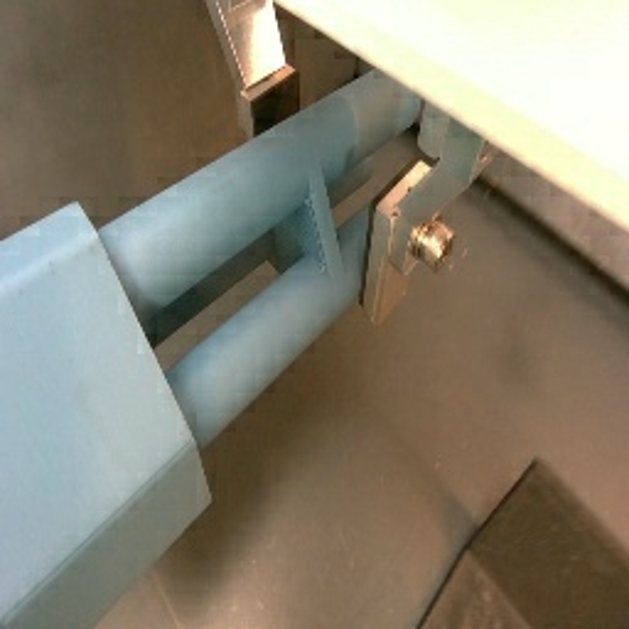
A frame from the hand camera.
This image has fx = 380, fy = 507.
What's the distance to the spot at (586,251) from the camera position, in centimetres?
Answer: 21.9 centimetres
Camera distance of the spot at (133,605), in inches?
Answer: 6.1 inches
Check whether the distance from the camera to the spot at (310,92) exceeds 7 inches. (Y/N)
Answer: Y
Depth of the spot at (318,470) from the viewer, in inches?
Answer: 7.0 inches
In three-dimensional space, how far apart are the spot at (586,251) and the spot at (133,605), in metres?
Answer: 0.267 metres
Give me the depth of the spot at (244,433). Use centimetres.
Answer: 18.5 centimetres
